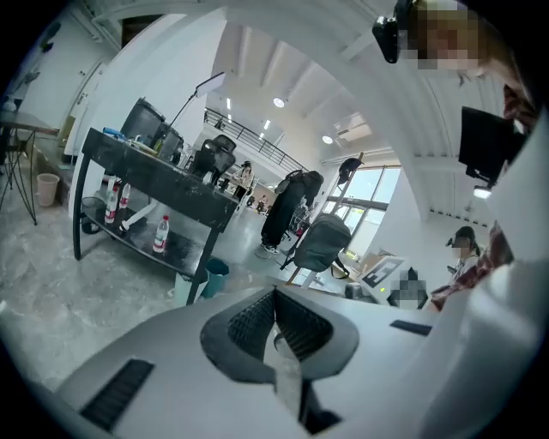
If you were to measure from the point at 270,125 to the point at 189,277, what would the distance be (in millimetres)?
6998

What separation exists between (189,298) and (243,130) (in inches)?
273.87

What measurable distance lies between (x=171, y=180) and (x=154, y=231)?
58.2cm

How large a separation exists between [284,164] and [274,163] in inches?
20.78

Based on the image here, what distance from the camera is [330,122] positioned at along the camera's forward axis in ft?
14.976

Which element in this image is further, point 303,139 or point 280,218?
point 303,139

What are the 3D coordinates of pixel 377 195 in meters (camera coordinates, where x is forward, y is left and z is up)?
(4.154, -4.000, 1.020)

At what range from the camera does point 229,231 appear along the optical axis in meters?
1.895

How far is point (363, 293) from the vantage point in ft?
0.458

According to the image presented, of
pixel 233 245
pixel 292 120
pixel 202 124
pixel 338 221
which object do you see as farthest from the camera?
pixel 292 120

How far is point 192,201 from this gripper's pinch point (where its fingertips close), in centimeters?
52.3

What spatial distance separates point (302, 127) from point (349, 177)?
20.683 feet

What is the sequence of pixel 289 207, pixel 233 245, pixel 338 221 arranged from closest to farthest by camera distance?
pixel 338 221 < pixel 233 245 < pixel 289 207

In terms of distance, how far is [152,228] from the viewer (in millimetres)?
756

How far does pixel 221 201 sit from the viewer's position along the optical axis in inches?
20.28

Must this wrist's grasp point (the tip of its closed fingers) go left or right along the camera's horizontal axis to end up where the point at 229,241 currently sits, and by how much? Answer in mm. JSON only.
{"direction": "left", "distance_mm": 557}

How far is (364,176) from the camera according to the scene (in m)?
5.001

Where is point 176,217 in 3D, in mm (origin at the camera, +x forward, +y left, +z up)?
(1349, 1168, 60)

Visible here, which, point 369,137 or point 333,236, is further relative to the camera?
point 369,137

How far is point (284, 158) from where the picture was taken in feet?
20.446

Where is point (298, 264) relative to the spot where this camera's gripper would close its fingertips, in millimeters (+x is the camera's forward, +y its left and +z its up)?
(802, -174, -257)

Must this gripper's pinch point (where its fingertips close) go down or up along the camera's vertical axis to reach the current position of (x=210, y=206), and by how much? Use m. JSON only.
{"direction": "up", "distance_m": 0.121}

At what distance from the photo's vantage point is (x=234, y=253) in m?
1.358

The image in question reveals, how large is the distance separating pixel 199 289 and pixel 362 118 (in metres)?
6.345

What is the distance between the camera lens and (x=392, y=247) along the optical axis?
283.3cm

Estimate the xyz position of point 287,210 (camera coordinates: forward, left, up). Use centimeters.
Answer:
(194.5, -22.2, 17.9)
